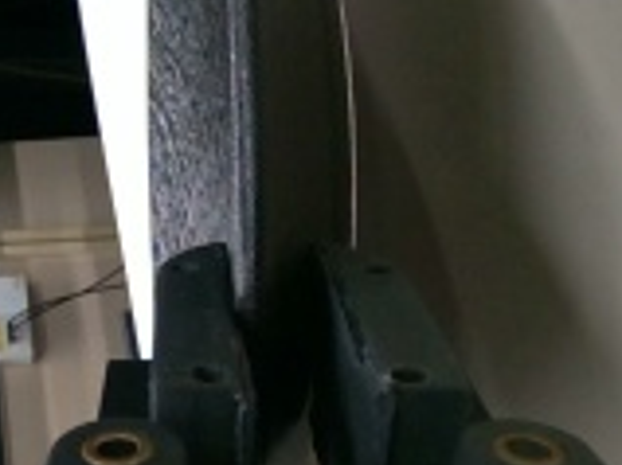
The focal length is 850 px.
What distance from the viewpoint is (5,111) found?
1431mm

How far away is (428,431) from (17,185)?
1.703 meters

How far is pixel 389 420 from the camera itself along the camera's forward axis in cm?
7.6

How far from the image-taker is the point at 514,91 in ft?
0.530

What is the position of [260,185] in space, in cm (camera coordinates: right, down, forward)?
(-0.6, -0.5, 9.9)

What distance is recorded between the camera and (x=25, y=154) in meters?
1.696

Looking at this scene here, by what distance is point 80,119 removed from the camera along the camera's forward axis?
149.1 centimetres

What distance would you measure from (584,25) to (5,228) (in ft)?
5.253

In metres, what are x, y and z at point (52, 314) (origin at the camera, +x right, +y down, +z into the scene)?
(-0.490, 0.156, 1.551)

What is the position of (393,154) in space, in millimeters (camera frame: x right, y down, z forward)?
(18, -18, 203)

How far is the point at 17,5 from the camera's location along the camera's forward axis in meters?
1.475

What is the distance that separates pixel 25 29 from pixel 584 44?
56.67 inches

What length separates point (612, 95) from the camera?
14.0 cm

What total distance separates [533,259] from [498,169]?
1.9 cm

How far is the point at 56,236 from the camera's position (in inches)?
64.85

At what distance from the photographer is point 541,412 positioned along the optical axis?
15.9cm
